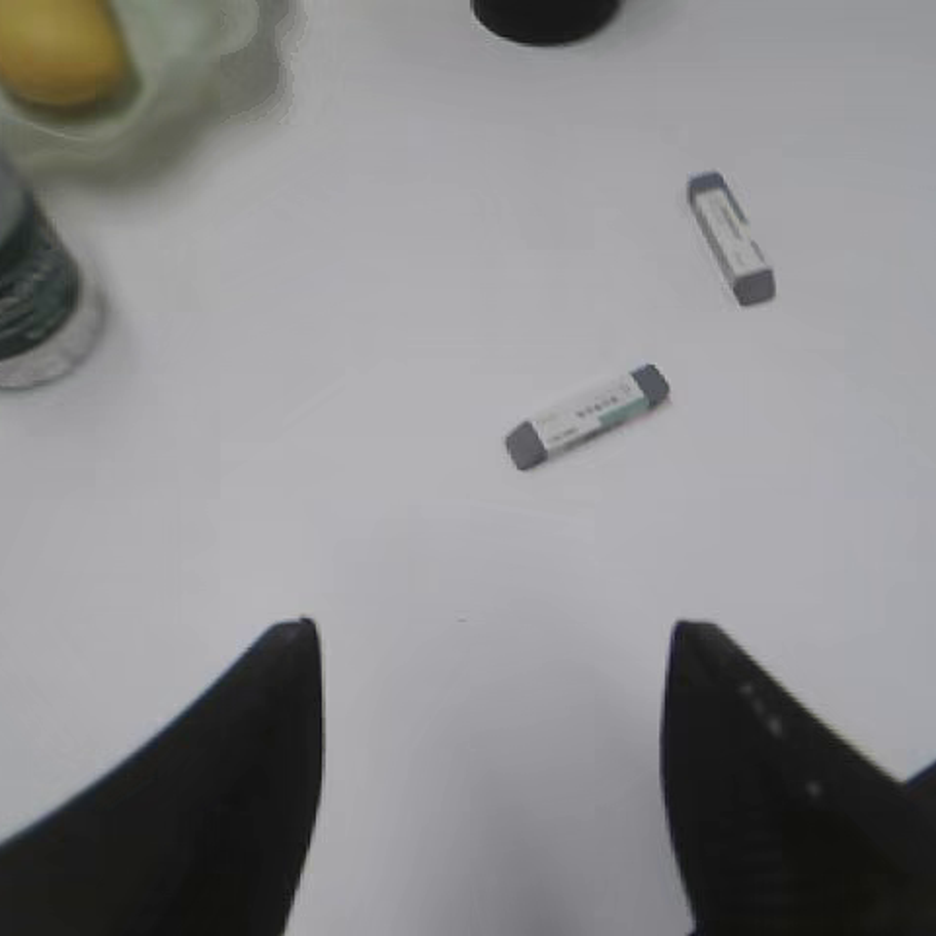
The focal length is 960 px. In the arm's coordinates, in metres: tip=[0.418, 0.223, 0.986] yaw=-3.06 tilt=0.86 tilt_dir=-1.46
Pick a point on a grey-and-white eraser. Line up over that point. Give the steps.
Grey-and-white eraser: at (724, 223)
Where the gripper would land: (495, 847)
Gap right in the image ~ 0.095 m
Gap up in the image ~ 0.239 m
Image right, in the arm's axes = (cos(yaw), sin(yaw)) = (cos(-3.06), sin(-3.06)) = (-0.997, -0.082)
Image up, in the arm's axes = (-sin(yaw), cos(yaw)) = (0.082, -0.997)
Move = gap right * image right + gap up * image up = 0.095 * (-0.997, -0.082) + 0.239 * (0.082, -0.997) = (-0.075, -0.246) m
Goal = tip + move = (0.418, 0.223) + (-0.075, -0.246) = (0.343, -0.023) m
Length of the move = sqrt((-0.075)**2 + (-0.246)**2) = 0.257 m
Lined up before the move (within 0.02 m)? 0.257 >= 0.02, so no
